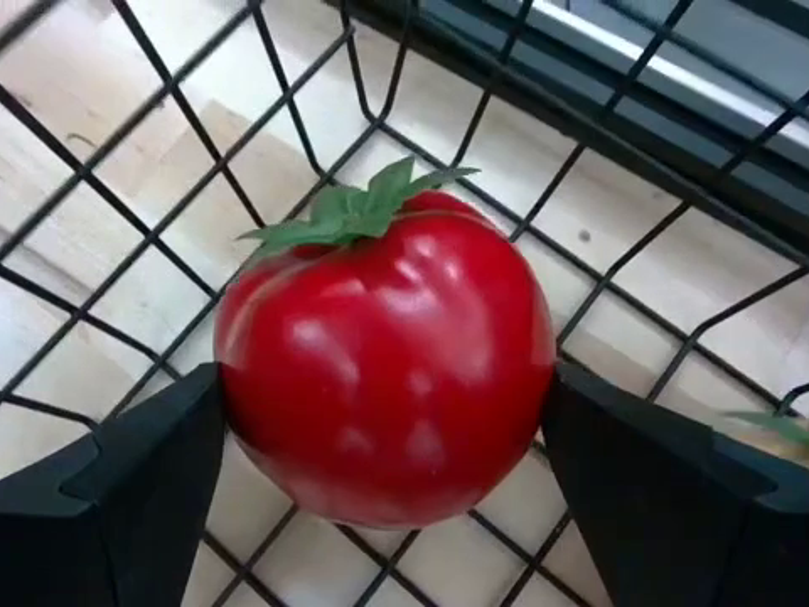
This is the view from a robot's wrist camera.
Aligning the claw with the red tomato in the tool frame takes 0.00 m to the left and 0.02 m up.
